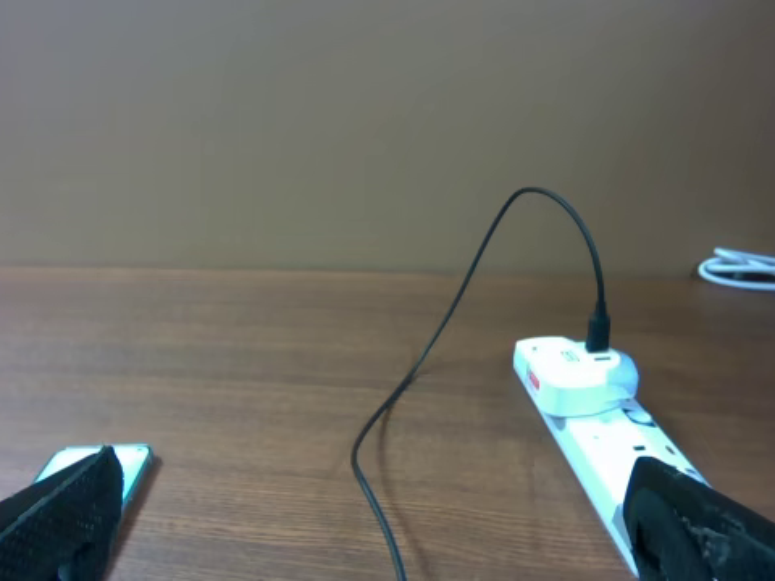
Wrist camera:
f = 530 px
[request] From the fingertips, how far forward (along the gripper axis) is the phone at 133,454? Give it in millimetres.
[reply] 201 millimetres
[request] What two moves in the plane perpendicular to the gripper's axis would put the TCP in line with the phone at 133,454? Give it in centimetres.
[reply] Left: 16.5 centimetres; down: 17.7 centimetres
